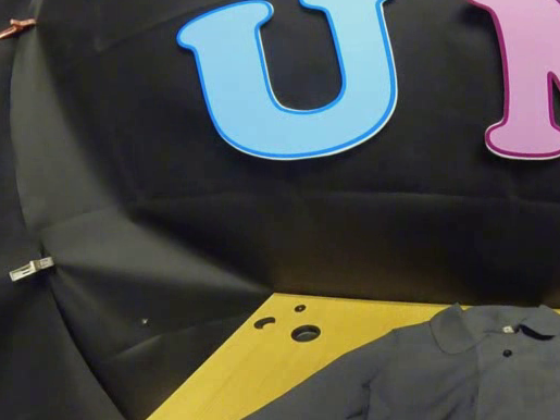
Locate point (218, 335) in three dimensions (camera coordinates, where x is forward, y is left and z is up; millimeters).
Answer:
(737, 148, -317)

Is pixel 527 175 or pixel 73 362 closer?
pixel 527 175

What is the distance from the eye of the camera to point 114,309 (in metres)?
0.70

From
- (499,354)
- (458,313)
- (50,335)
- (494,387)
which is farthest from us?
(50,335)

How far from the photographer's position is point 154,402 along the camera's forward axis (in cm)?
68.6

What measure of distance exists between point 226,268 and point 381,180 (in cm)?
39.1

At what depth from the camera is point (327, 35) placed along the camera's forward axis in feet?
1.39

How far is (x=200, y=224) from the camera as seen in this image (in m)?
0.67

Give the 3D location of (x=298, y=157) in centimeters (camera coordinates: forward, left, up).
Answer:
(51.4, -2.6, 9.0)

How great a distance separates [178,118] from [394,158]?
368mm

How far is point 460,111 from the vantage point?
393 millimetres

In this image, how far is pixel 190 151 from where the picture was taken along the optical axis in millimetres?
602

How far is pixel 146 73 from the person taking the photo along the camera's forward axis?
56.9 centimetres

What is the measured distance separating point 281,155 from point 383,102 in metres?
0.17

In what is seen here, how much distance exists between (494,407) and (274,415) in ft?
0.91

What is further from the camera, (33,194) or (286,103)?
(33,194)

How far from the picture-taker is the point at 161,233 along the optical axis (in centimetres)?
72.6

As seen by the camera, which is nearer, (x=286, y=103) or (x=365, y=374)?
(x=365, y=374)

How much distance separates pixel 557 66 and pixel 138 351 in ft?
3.16

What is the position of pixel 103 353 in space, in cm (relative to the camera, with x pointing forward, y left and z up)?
(66.9, 42.2, -34.3)

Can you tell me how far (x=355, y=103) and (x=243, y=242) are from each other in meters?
0.35

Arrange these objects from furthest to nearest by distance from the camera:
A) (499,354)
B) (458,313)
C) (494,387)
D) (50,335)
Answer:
(50,335) → (458,313) → (499,354) → (494,387)

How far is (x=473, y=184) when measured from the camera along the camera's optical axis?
428 mm
